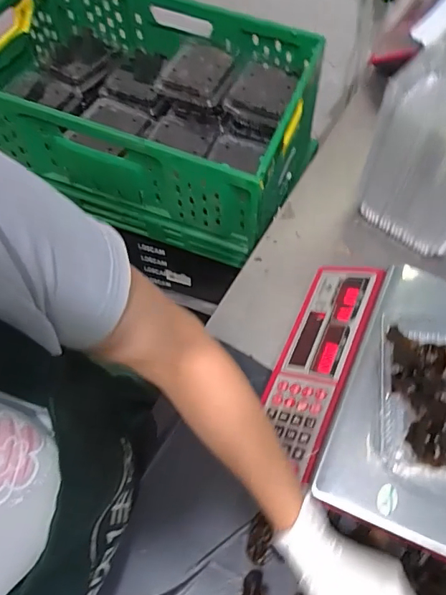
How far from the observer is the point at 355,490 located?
40.5 cm

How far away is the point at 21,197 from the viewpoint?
0.257 meters

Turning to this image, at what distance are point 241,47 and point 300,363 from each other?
744 millimetres

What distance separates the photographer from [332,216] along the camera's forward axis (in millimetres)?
688

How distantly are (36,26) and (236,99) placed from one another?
478mm

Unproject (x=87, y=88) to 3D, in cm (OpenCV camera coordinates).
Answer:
(-26.5, -41.3, 99.4)

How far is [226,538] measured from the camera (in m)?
0.474

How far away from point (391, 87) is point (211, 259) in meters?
0.477

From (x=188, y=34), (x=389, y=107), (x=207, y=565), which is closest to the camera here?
(x=207, y=565)

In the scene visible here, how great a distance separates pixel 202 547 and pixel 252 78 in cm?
82.4

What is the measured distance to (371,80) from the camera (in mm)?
882

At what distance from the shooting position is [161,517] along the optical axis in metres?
0.497

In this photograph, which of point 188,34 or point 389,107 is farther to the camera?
point 188,34

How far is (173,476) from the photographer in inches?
20.55

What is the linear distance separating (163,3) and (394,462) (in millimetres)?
952

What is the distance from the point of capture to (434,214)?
59.9 centimetres

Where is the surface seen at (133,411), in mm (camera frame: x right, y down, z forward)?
(-104, 140, 536)

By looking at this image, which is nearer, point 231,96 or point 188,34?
point 231,96

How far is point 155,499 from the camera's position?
1.672ft

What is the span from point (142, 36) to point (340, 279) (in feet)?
2.500

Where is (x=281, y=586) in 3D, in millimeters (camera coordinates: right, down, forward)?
(64, 313, 440)

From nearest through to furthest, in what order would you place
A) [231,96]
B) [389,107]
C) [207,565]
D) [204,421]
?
1. [204,421]
2. [207,565]
3. [389,107]
4. [231,96]

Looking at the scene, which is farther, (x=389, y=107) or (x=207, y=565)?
(x=389, y=107)
